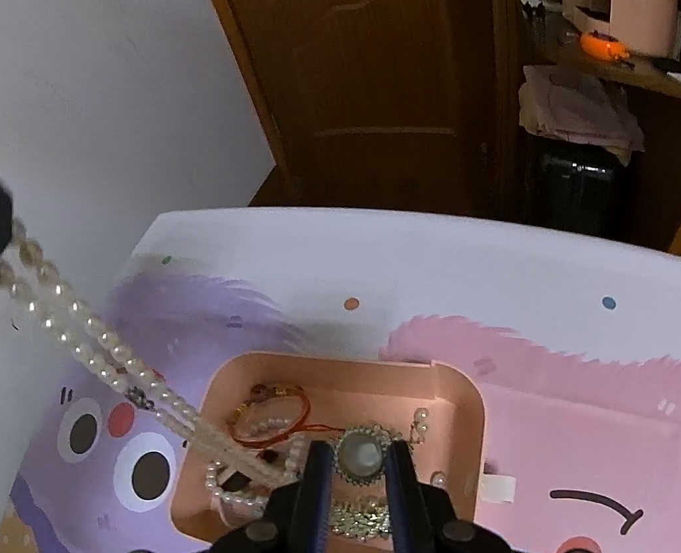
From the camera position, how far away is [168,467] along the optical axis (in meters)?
0.262

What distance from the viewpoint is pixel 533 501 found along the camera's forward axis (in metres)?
0.196

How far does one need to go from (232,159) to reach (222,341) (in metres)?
1.167

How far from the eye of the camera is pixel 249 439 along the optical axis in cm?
24.9

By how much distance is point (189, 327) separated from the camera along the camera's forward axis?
13.80 inches

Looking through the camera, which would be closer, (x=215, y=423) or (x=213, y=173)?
(x=215, y=423)

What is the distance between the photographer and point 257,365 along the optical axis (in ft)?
0.874

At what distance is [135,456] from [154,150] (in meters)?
0.978

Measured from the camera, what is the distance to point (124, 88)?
0.877 meters

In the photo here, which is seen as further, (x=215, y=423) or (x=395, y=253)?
(x=395, y=253)

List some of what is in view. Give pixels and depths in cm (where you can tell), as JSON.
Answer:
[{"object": "round brooch", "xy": [359, 457], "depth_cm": 11.3}, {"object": "long pearl necklace", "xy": [106, 342]}, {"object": "small table", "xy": [555, 262], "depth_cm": 31.1}, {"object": "pink tray", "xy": [461, 394], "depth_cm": 23.1}, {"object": "red string bracelet", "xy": [269, 414]}, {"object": "gold chain", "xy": [356, 517]}]

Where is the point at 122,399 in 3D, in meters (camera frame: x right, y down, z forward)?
(-0.200, 0.103, 0.316)

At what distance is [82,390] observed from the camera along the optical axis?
0.334 metres

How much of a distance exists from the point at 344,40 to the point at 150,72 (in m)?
0.597

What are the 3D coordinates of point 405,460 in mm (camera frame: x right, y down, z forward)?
(18, 50, 101)

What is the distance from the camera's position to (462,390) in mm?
226

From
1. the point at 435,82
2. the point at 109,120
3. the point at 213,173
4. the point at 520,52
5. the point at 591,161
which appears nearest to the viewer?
the point at 591,161

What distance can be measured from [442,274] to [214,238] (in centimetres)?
24.7
